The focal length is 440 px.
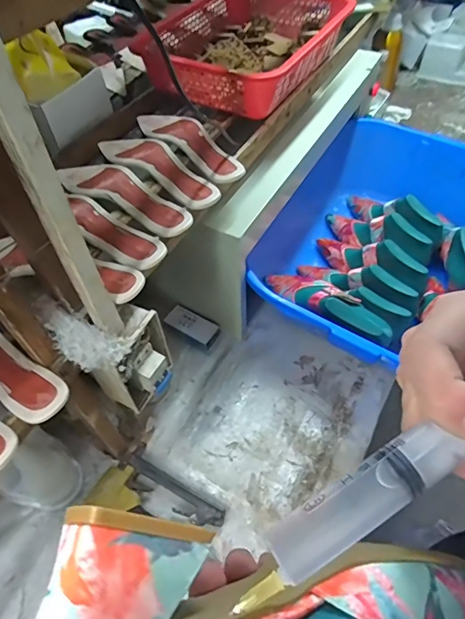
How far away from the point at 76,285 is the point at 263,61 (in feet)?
2.01

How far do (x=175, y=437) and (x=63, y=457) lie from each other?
0.18m

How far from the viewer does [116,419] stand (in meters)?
0.75

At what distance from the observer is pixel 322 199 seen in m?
1.06

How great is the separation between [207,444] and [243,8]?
0.88 metres

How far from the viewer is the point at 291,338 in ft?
2.82

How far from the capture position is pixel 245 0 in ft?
2.98

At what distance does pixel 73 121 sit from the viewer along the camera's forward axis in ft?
2.31

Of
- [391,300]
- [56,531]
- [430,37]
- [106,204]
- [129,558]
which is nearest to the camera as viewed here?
[129,558]

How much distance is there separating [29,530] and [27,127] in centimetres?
59.7

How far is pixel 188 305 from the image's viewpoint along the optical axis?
2.860ft

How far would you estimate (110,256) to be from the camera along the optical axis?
54.9 cm

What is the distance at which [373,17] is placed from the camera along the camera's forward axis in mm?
998

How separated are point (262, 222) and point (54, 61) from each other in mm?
493

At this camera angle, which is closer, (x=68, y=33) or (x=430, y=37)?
(x=68, y=33)

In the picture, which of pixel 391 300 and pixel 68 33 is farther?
pixel 68 33

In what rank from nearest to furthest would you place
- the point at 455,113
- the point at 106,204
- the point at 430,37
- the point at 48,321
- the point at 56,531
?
the point at 48,321
the point at 106,204
the point at 56,531
the point at 455,113
the point at 430,37

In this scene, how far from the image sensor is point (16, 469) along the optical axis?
0.60 metres

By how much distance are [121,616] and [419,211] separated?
0.92 meters

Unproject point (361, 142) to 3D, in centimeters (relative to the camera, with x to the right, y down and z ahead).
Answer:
(30.1, -38.9, 101.8)

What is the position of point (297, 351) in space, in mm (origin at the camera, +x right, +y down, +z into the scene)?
(126, 81, 842)

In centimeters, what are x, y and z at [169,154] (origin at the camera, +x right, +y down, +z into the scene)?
(-9.4, -23.1, 65.2)

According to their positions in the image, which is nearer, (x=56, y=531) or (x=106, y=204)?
(x=106, y=204)
